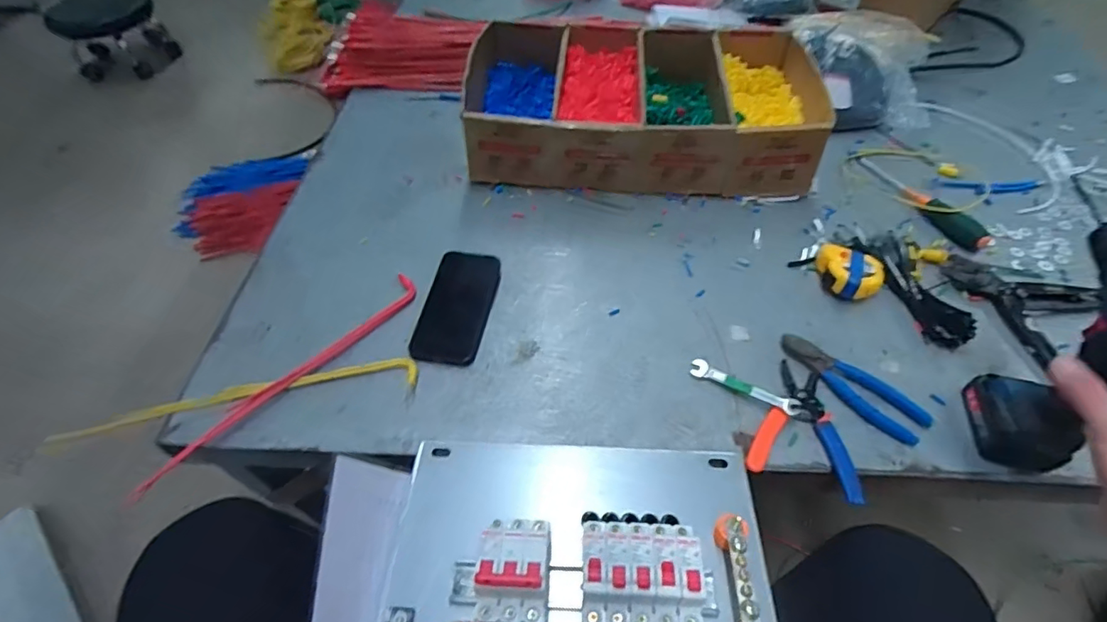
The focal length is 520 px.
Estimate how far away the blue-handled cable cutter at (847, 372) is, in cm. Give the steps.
Edges: (782, 335), (927, 428)
Physical size parallel to the image plane ≈ 19.1 cm
Size in pixels = sqrt((927 - 782)^2 + (428 - 335)^2) = 172 px
Depth = focal length * physical size / size in pixels = 520 * 19.1 / 172 = 57.7 cm
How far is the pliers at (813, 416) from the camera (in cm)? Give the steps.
Edges: (745, 459), (865, 501)
Physical size parallel to the image plane ≈ 13.2 cm
Size in pixels = sqrt((865 - 745)^2 + (501 - 459)^2) = 127 px
Depth = focal length * physical size / size in pixels = 520 * 13.2 / 127 = 54.0 cm
